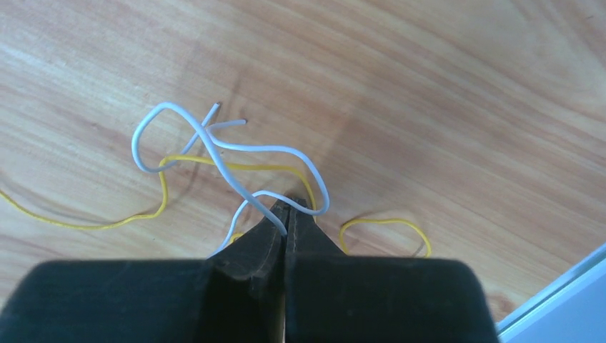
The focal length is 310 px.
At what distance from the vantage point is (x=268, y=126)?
0.131 meters

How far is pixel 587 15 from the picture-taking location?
0.106 meters

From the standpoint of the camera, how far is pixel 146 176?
5.77 inches

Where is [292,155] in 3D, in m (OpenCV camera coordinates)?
(-0.003, -0.006, 0.137)

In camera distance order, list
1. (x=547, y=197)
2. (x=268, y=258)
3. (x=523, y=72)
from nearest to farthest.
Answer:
(x=268, y=258)
(x=523, y=72)
(x=547, y=197)

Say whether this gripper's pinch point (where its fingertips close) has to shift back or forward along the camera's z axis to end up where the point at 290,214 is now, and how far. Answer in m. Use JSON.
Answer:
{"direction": "back", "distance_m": 0.030}

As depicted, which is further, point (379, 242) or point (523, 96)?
point (379, 242)

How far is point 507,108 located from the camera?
0.123 m

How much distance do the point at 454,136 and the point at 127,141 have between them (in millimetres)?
144

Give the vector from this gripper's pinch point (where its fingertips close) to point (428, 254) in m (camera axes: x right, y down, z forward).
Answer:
(0.074, 0.027, 0.012)

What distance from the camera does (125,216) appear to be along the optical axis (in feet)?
0.523

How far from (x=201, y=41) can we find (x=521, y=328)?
270 millimetres

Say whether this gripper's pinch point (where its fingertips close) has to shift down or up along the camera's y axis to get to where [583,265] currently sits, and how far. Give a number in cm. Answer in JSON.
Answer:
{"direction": "down", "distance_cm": 3.3}

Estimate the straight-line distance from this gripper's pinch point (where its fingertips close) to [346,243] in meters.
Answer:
0.038

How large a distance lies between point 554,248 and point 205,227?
18.1 cm

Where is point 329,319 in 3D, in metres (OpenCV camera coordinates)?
(0.003, 0.014, 0.029)

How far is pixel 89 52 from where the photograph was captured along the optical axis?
12.0cm

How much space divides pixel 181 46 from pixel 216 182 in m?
0.061

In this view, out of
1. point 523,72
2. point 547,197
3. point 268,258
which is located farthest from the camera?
point 547,197

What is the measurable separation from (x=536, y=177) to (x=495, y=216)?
0.083 ft

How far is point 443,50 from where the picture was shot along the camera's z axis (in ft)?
0.371

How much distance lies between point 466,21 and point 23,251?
251mm

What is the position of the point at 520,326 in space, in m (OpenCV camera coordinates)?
(0.156, 0.111, 0.215)

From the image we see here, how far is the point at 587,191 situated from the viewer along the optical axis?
0.139 metres

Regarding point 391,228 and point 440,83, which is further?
point 391,228

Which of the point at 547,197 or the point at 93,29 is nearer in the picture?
the point at 93,29

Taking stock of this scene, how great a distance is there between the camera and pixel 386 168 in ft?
0.454
